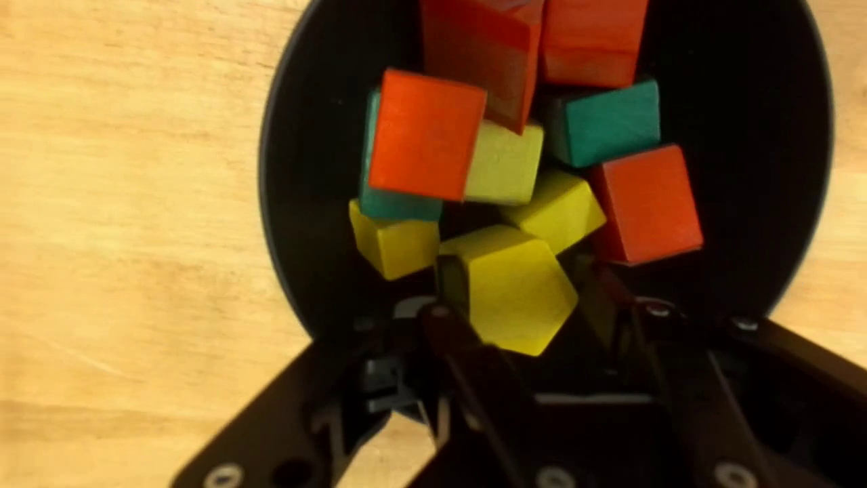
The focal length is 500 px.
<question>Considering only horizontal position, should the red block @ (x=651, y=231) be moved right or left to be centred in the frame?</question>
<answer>left</answer>
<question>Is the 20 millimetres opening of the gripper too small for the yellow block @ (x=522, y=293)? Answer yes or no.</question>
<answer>yes</answer>
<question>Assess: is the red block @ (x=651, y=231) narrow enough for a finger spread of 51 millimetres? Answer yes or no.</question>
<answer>yes</answer>
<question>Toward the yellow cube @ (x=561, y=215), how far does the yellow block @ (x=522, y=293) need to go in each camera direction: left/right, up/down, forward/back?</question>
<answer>15 millimetres right, 25 millimetres up, 11 millimetres forward</answer>
